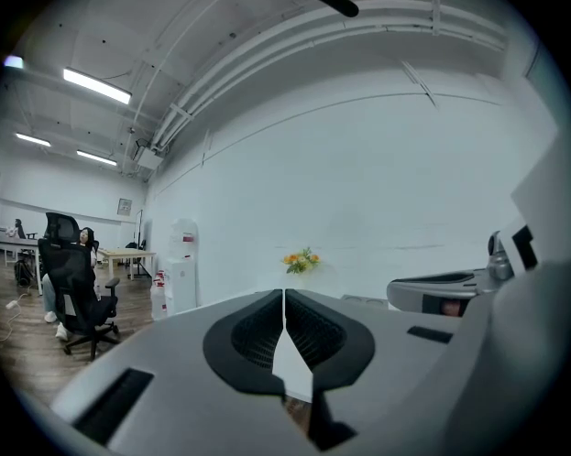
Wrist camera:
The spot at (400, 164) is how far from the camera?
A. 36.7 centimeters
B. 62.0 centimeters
B
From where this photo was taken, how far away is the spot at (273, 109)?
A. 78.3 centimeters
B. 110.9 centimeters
B
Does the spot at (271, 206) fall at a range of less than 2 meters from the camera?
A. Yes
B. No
A
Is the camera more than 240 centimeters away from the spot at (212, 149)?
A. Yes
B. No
B
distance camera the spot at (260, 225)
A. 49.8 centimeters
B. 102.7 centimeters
B
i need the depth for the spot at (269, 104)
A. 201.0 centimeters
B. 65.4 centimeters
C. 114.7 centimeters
C
